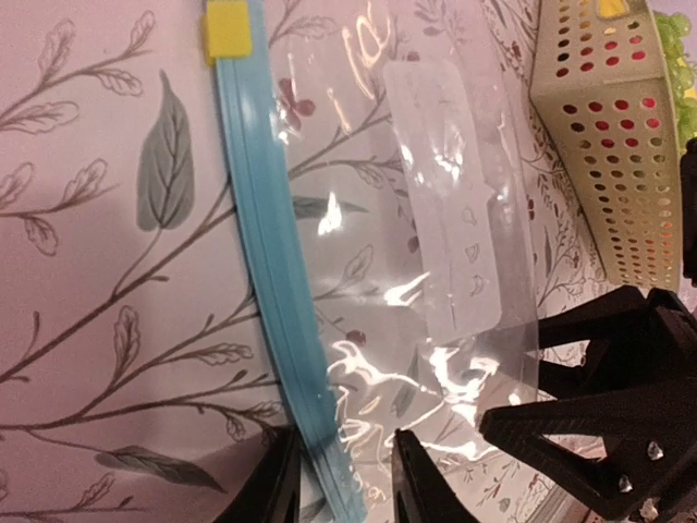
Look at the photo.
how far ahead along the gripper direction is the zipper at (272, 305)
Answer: 1.3 centimeters ahead.
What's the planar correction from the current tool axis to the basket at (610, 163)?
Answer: Shift 16.5 centimeters right and 5.9 centimeters up.
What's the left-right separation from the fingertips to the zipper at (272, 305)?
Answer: Best guess: 1.8 centimeters left.
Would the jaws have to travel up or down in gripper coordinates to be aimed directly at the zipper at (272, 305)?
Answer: Go up.
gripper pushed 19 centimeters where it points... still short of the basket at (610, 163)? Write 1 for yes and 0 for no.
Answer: 0
